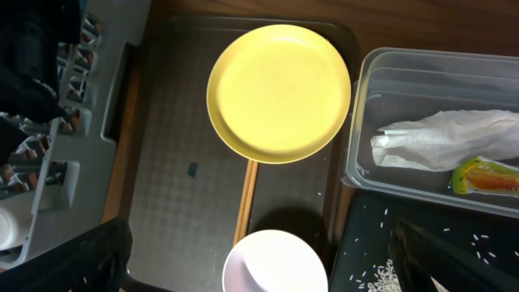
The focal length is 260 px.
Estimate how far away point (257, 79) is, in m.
0.368
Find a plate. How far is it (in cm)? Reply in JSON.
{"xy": [280, 89], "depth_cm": 36.0}
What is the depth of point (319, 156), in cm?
34.3
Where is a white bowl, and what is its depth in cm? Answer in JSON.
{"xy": [272, 263], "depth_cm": 33.8}
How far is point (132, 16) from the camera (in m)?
0.383
